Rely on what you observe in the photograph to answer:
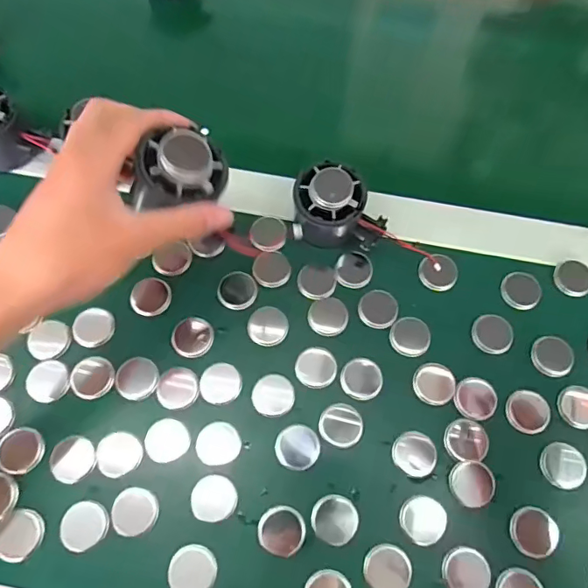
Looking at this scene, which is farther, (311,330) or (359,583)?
(311,330)

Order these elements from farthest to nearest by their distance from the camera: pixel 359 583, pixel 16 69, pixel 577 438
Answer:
pixel 16 69 → pixel 577 438 → pixel 359 583

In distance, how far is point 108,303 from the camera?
38.7cm

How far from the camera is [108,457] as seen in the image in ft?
1.139

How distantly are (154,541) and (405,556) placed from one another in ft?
0.550

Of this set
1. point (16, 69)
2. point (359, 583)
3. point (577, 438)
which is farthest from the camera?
point (16, 69)

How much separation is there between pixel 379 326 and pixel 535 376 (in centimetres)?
12.3

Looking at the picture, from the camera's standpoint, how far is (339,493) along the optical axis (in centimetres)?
34.4

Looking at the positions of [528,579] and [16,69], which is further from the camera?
[16,69]

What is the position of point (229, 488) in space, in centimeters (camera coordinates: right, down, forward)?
(-4.4, 13.4, 34.1)

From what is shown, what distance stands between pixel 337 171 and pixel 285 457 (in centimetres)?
21.2

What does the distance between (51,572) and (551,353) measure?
1.265 feet

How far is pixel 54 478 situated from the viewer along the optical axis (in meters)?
0.343

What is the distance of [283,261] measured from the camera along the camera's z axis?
1.317 ft

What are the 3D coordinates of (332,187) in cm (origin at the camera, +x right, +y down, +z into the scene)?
(2.8, -7.8, 36.3)

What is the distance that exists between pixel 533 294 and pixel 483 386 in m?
0.089

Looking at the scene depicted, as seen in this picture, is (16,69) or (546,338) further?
(16,69)

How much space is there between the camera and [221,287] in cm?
39.5

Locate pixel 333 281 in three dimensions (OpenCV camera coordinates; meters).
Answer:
(0.032, -0.010, 0.399)

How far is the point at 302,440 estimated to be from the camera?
13.93 inches

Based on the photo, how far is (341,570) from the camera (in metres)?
0.326

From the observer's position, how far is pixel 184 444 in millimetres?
350

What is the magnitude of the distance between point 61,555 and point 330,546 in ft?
0.583
